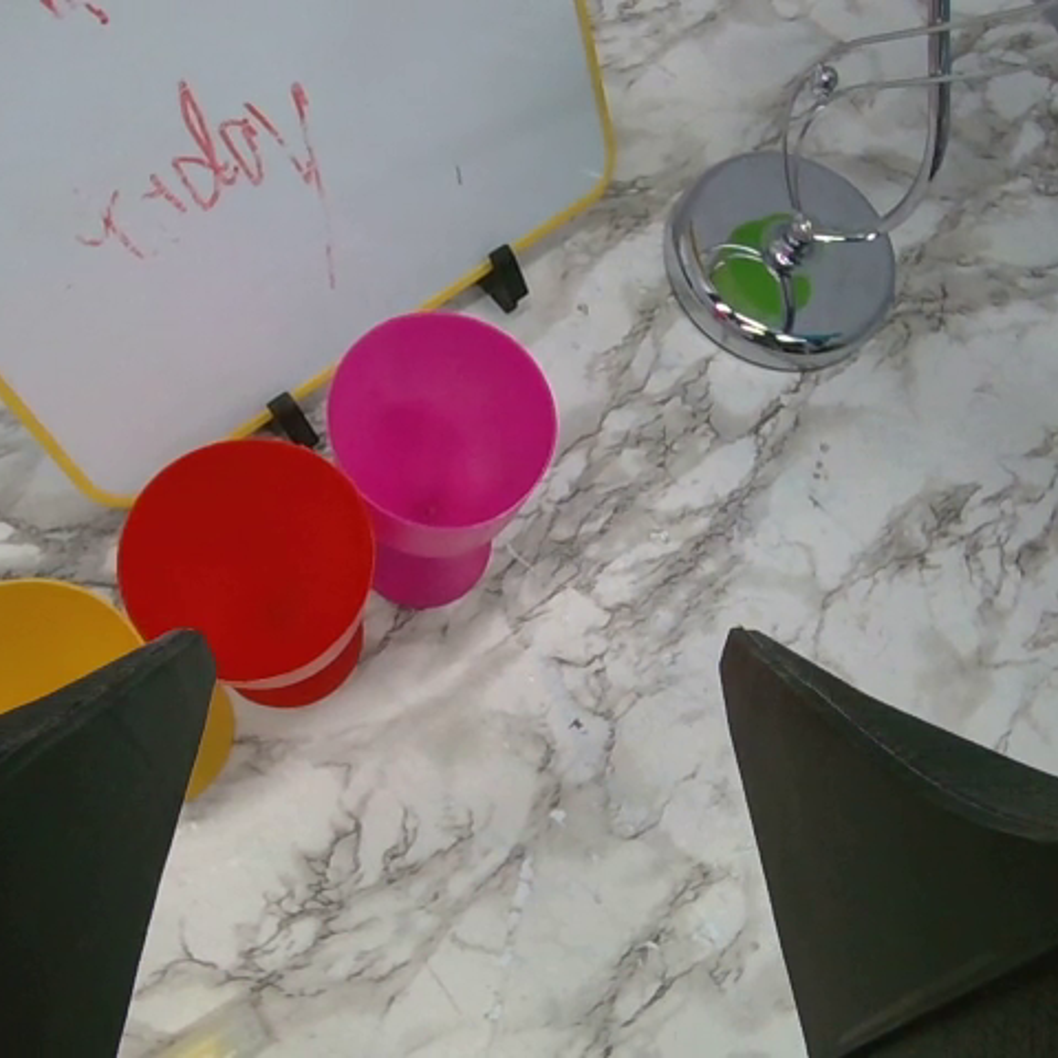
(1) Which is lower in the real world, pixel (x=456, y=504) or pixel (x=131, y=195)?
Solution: It's pixel (x=456, y=504).
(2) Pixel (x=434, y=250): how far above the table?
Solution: It's 47 mm up.
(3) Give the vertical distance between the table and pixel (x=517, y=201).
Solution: Its height is 45 mm.
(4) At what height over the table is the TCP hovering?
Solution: I'd estimate 303 mm.
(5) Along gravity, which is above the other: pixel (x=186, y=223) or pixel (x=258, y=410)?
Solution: It's pixel (x=186, y=223).
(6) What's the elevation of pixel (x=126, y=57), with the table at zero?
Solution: It's 156 mm up.
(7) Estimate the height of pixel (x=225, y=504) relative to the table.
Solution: Its height is 140 mm.
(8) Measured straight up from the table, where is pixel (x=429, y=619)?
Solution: Its height is 0 mm.
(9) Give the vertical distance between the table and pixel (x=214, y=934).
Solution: It's 0 mm up.
